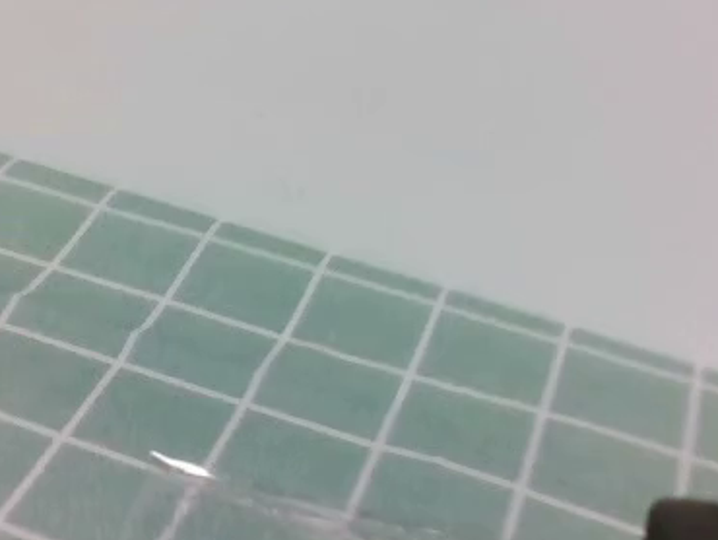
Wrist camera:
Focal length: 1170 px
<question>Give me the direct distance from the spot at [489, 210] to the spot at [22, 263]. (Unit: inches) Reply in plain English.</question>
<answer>7 inches or so.</answer>
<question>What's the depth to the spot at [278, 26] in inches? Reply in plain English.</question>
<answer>That's 16 inches.</answer>
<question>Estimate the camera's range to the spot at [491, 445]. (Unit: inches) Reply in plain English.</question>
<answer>15 inches.</answer>
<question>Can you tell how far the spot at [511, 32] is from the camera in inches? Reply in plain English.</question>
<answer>It's roughly 15 inches from the lens.</answer>
